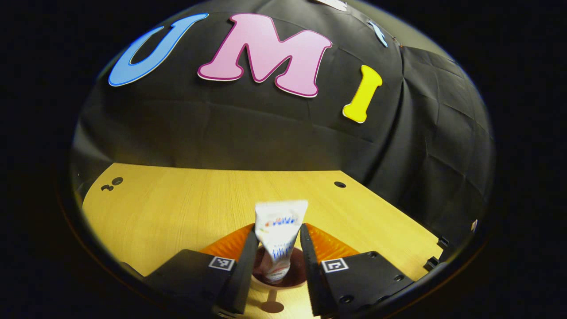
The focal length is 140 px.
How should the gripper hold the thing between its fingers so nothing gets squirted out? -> Gently, without squeezing hard
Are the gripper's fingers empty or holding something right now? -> Holding something
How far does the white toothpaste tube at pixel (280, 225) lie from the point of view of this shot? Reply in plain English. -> Roughly 11.1 cm from the viewpoint.
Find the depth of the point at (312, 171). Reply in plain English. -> That's 60.1 cm.
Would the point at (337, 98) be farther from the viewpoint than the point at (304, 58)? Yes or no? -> yes
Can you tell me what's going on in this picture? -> A gripper with two fingers holds a small white tube over a light wooden table, with big colourful letters on a black cloth behind it.
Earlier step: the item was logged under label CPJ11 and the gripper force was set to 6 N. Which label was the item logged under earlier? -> The item was logged under label CPJ11.
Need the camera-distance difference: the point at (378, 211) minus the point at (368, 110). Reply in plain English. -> Looks like -11.6 cm.
